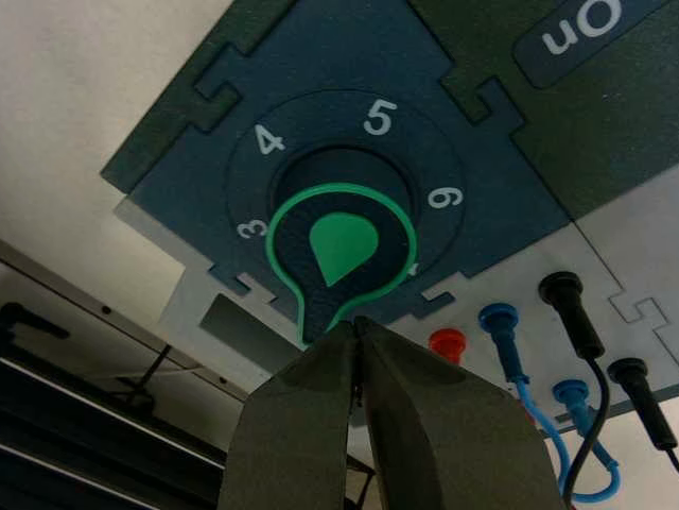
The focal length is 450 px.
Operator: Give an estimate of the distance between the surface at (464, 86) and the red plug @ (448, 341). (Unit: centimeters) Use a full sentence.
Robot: The Euclidean distance from the surface at (464, 86) to the red plug @ (448, 341) measures 9.5 centimeters.
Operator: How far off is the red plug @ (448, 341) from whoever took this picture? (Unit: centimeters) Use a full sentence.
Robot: In camera coordinates, the red plug @ (448, 341) has a depth of 17.1 centimeters.
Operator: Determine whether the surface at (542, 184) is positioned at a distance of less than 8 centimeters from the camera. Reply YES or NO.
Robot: NO
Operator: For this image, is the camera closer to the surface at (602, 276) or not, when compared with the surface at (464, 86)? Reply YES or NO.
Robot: NO
